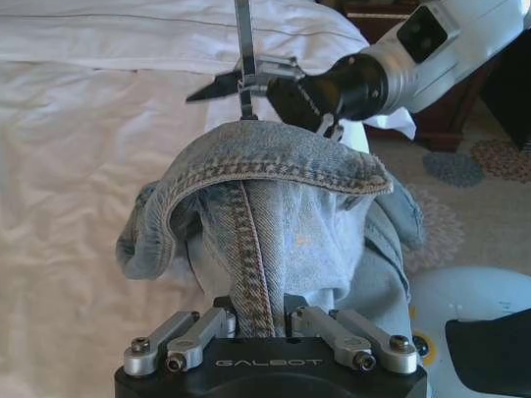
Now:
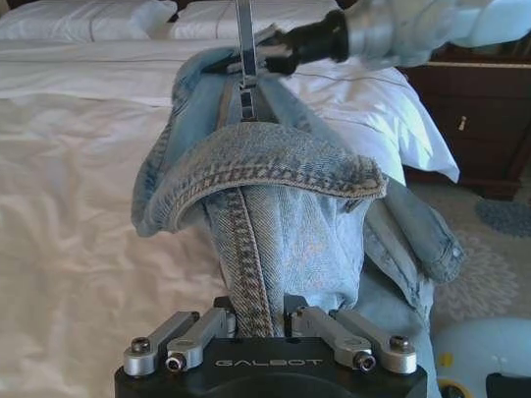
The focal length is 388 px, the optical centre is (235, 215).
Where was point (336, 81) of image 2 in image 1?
[292, 36]
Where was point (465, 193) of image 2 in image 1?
[414, 146]
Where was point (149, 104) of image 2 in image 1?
[90, 67]
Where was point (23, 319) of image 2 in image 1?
out of view
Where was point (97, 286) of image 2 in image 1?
[57, 280]
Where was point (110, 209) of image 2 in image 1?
[60, 191]
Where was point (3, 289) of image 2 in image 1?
out of view
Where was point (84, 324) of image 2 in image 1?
[48, 326]
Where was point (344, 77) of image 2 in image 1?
[299, 31]
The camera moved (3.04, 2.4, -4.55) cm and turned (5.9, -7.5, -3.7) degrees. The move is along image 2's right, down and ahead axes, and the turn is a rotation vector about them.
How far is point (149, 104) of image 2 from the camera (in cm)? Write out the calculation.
Match in image 1: (90, 67)
Lens distortion: small
Without the rotation = (90, 67) rotated by (-5.9, 7.5, 3.7) degrees = (157, 109)
Disparity in x = 157 - 149 = 8 px, too small to triangulate
Depth ≈ 107.6 cm
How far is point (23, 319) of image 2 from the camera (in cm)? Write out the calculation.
Match in image 1: out of view, so can't triangulate
Depth ≈ 55.1 cm
